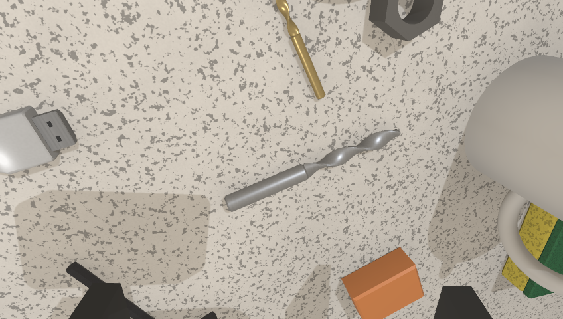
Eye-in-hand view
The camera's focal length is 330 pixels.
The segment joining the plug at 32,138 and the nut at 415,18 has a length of sixteen centimetres.
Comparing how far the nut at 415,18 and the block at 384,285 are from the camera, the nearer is the nut.
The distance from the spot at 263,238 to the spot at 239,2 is twelve centimetres.
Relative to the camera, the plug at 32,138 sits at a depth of twelve centimetres.
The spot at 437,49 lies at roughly sixteen centimetres from the camera.
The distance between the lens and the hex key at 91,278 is sixteen centimetres.
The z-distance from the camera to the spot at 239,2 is thirteen centimetres.
